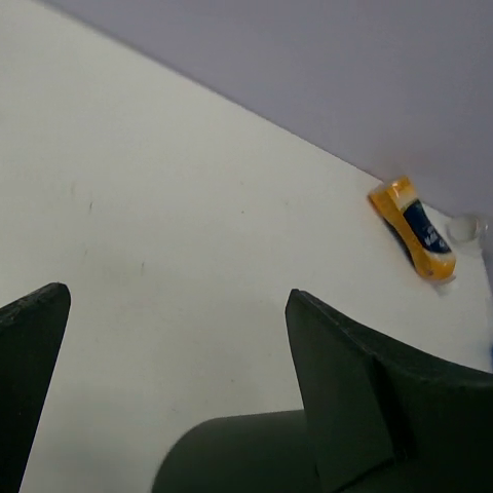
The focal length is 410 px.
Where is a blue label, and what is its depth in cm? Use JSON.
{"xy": [416, 218], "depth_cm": 66.5}
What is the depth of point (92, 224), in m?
0.433
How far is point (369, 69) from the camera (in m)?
0.548
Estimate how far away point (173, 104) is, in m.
0.558
